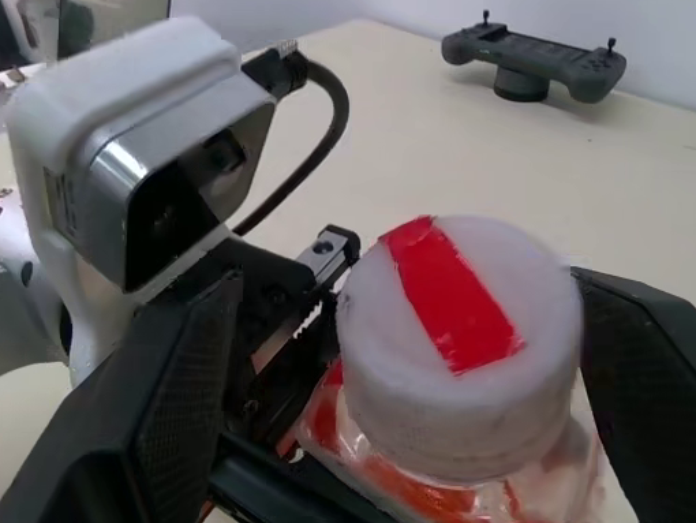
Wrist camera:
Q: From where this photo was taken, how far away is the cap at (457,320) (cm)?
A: 8.5 cm
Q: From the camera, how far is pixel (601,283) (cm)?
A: 8.5 cm
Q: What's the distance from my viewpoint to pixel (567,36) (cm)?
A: 65.6 cm
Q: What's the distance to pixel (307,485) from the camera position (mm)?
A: 117 mm
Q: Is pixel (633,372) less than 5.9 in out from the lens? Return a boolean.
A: True
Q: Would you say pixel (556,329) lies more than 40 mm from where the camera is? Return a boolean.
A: True
